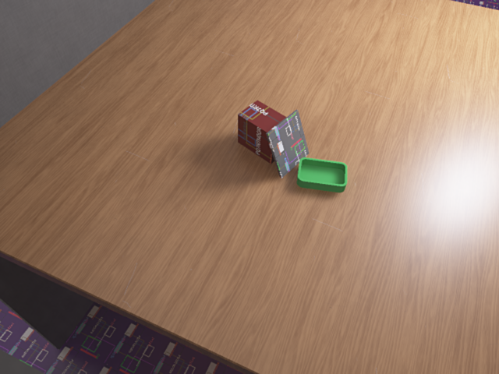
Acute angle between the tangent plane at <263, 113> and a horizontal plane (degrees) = 0
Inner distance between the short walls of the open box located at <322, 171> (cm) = 8.1
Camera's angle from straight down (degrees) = 39
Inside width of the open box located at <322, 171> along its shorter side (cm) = 5.0
